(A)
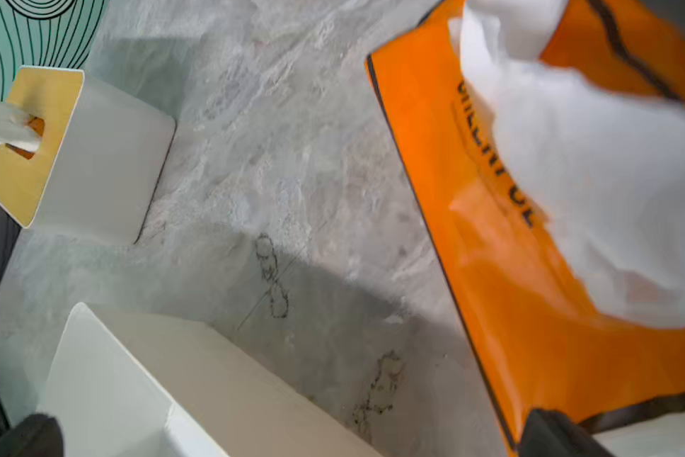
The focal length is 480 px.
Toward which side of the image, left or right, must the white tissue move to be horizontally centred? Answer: left
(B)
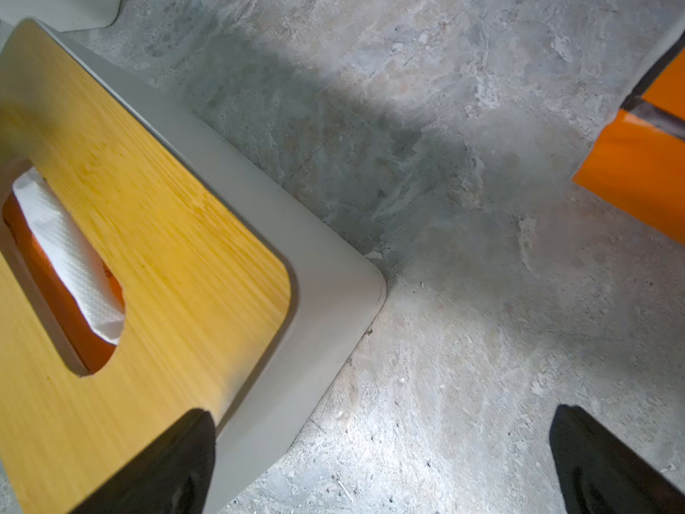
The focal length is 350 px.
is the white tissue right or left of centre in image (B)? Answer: left
